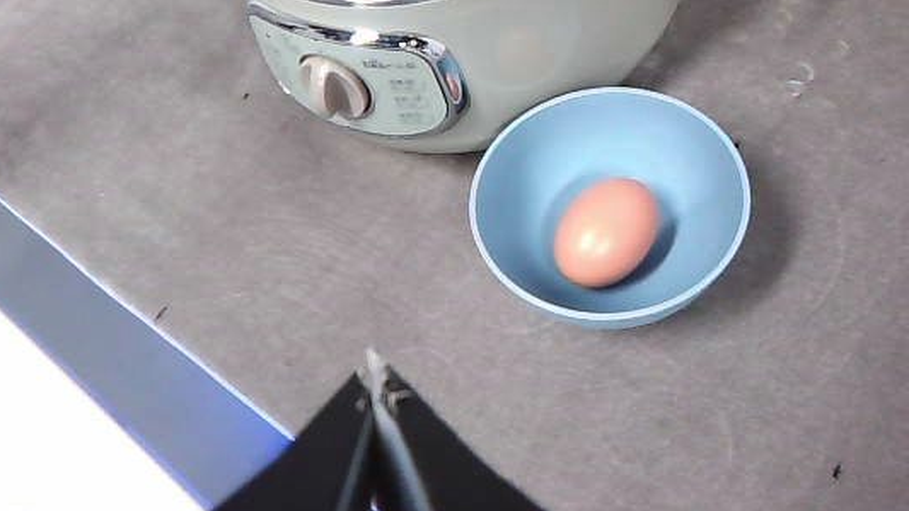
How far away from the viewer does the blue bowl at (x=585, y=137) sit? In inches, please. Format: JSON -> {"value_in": 15.3}
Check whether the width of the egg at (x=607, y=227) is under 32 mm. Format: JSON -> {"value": false}
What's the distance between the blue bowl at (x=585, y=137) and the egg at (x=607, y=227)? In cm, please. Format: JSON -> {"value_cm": 5.5}
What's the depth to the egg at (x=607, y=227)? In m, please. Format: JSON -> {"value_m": 0.357}
